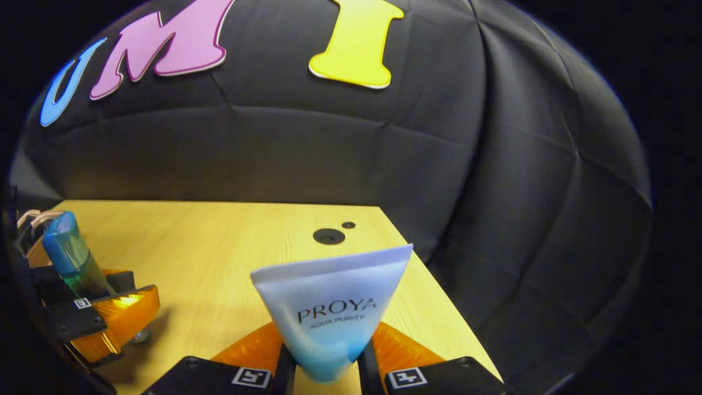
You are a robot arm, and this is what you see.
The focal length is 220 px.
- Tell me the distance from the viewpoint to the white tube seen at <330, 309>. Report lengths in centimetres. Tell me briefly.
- 7.1 cm or so.
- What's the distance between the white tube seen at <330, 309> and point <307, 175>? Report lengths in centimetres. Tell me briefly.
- About 40.4 cm.
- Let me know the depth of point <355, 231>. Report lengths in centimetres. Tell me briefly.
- Estimated at 40.4 cm.
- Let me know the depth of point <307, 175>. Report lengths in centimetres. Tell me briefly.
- About 45.3 cm.
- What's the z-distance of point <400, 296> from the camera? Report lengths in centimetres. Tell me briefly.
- Roughly 24.5 cm.
